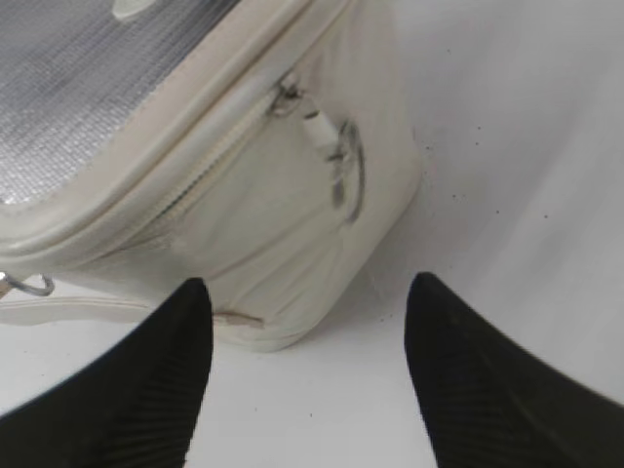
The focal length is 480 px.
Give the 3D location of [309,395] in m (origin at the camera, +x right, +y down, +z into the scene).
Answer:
(-0.002, 0.078, 0.208)

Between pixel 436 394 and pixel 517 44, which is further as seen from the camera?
pixel 517 44

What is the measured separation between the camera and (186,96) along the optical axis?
0.112 meters

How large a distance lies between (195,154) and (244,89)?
0.020 meters

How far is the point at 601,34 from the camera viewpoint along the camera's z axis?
0.852ft

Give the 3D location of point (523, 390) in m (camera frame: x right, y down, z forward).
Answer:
(0.031, 0.026, 0.071)

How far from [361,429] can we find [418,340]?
105mm

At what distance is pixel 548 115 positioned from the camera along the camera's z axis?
25.3 centimetres

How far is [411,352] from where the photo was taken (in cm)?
11.5

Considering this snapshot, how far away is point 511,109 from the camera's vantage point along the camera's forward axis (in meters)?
0.261

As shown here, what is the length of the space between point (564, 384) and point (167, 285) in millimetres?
107

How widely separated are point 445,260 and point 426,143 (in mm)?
71

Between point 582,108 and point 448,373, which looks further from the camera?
point 582,108

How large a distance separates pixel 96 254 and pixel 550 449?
0.326 ft

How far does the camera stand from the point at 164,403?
3.42 inches

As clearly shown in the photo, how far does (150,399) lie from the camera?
7.9 centimetres

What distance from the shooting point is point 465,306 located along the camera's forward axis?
0.100 meters

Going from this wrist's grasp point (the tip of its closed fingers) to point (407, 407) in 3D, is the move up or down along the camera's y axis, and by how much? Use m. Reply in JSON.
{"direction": "down", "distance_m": 0.053}

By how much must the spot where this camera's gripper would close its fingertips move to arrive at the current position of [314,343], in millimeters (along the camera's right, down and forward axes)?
(1, 33, 98)

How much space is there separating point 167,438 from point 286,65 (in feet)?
0.286

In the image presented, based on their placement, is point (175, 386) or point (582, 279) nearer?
point (175, 386)

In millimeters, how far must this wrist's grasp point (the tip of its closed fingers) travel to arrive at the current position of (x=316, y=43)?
72

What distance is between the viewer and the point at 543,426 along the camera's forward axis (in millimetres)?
62

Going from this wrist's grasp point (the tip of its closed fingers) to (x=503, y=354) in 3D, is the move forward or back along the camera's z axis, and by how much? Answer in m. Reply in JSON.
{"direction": "back", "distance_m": 0.039}

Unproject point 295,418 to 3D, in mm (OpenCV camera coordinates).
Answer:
(-8, 86, 205)
